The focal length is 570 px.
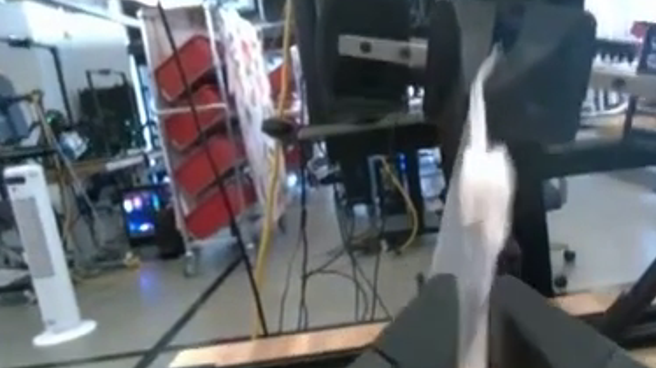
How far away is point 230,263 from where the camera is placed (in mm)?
4197

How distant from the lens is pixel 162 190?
172.12 inches

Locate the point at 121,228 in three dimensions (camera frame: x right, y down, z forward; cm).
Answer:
(-149.9, 33.8, 452.0)

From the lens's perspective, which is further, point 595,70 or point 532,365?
point 595,70

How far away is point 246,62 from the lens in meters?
4.359

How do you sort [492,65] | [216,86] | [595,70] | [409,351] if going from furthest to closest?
1. [216,86]
2. [595,70]
3. [492,65]
4. [409,351]

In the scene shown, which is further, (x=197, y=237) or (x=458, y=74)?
(x=197, y=237)

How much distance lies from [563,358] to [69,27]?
5.950m

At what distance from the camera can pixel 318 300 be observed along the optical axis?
301.4 centimetres

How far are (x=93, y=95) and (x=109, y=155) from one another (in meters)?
0.535

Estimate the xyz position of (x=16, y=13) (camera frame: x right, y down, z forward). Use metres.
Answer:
(-2.579, -1.436, 5.338)

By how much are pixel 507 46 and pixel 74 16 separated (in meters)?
5.809

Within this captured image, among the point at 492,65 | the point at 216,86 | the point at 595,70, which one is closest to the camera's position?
the point at 492,65

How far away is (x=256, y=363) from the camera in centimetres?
69.8

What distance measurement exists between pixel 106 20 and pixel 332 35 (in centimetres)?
546.3

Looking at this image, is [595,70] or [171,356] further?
[171,356]

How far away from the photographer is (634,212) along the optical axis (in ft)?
12.120

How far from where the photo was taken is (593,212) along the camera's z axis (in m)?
3.860

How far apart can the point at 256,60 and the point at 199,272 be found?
5.424ft

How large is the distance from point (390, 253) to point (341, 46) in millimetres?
3364

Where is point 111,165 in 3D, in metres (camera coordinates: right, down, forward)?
(-1.523, -0.126, 4.402)

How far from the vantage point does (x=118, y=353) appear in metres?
2.892

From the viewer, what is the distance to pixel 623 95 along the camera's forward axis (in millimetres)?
242
